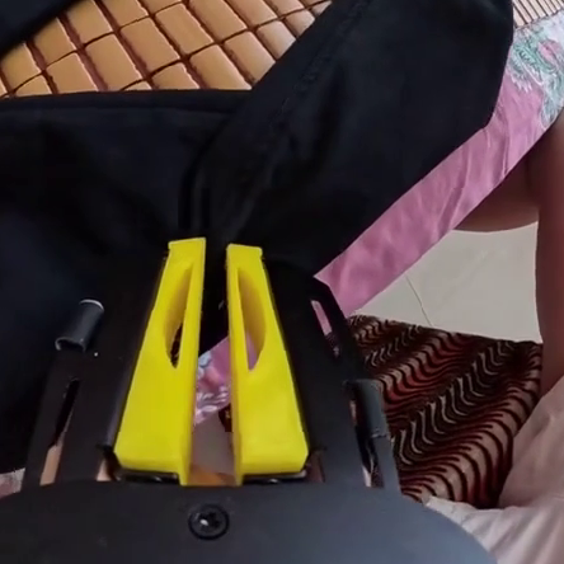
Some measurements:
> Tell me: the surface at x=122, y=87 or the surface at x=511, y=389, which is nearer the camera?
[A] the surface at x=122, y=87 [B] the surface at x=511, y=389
[A]
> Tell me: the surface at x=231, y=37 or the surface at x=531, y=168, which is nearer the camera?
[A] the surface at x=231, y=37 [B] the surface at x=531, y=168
[A]
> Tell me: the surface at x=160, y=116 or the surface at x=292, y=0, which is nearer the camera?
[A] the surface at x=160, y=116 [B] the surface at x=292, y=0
[A]
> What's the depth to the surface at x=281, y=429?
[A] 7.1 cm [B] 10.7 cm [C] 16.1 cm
[A]
